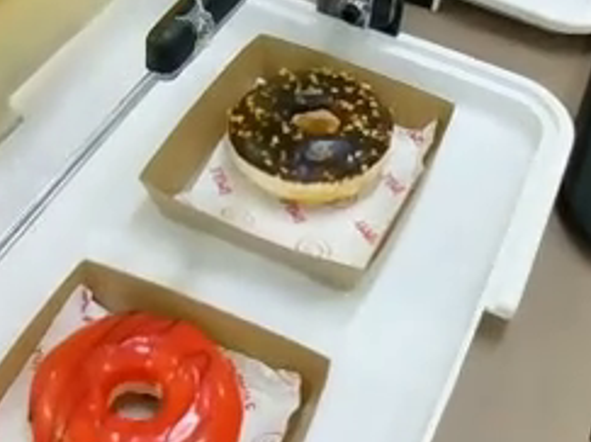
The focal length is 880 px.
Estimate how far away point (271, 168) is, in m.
0.467
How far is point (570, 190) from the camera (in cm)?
50.3
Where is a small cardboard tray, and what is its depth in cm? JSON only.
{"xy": [195, 137], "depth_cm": 48.7}
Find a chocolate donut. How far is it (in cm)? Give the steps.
Location: (310, 132)
Edge pixels: (229, 136), (390, 136)
Size in pixels = 390 − 229 = 161 px
True size ≈ 8.8 cm
Distance = focal length × true size / size in pixels = 880 × 8.8 / 161 = 48.1 cm
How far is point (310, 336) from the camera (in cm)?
43.1
